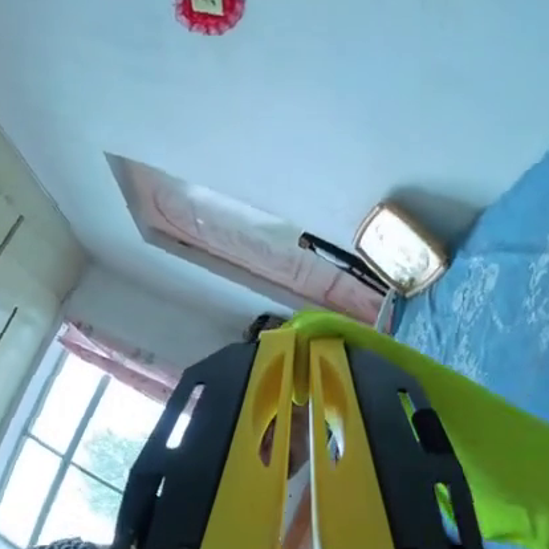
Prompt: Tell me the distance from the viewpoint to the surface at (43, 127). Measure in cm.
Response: Maybe 213 centimeters.

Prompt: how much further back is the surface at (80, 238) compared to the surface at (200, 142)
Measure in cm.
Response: 196 centimeters farther.

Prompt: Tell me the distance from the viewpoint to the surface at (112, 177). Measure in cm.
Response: I'd estimate 236 centimeters.

